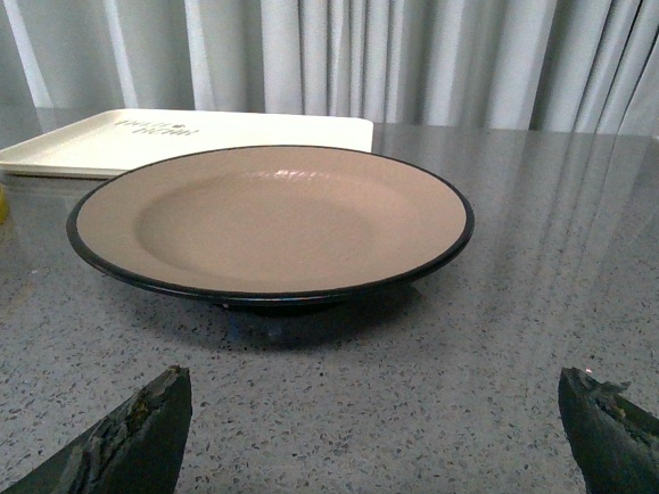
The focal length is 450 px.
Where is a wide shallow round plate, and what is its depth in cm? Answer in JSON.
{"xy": [261, 224], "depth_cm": 30.7}
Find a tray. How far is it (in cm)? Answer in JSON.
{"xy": [112, 142], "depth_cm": 56.5}
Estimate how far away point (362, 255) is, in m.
0.267
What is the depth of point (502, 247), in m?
0.326
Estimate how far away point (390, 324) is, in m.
0.241
